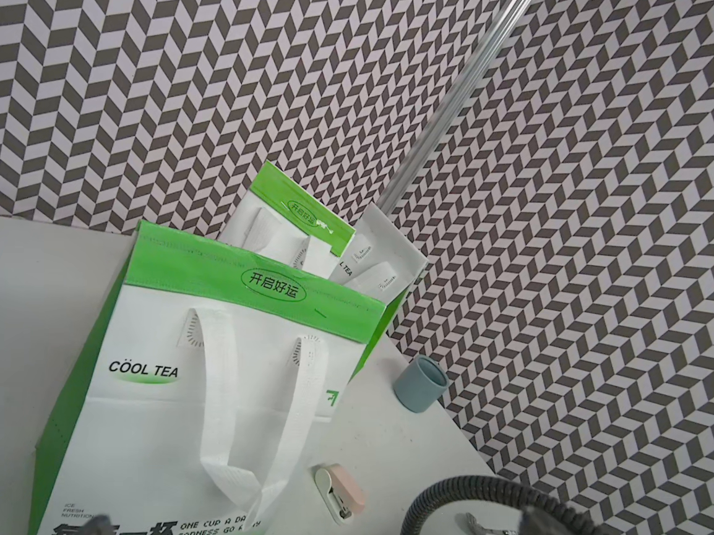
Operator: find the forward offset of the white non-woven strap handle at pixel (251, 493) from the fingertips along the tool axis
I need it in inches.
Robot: approx. 6 inches
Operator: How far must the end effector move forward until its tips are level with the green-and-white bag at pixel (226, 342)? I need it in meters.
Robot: approx. 0.17 meters
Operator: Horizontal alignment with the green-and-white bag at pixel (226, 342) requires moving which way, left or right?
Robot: left
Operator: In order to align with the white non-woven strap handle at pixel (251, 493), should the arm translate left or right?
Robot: left
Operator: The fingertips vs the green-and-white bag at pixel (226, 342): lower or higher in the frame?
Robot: lower
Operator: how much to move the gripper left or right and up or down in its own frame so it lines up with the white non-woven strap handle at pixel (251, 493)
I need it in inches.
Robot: 1 inch left, 7 inches down
